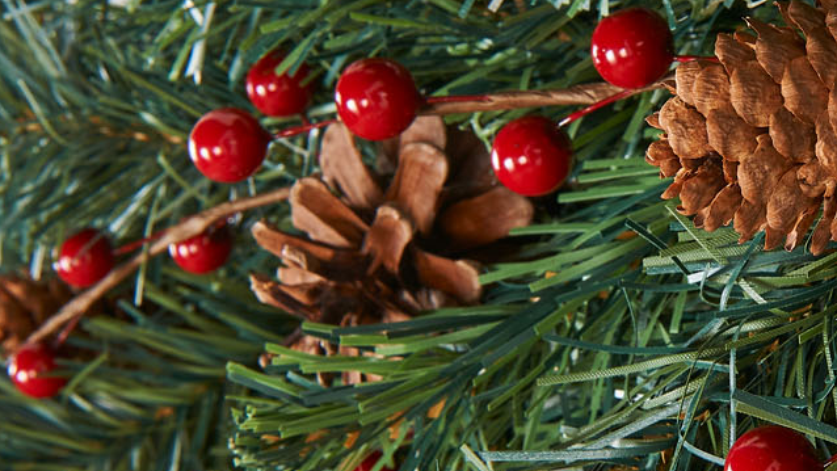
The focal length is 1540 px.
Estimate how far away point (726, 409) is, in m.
0.232
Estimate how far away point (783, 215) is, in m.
0.214
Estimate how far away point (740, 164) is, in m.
0.214
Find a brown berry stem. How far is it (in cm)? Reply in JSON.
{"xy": [142, 256], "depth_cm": 29.4}
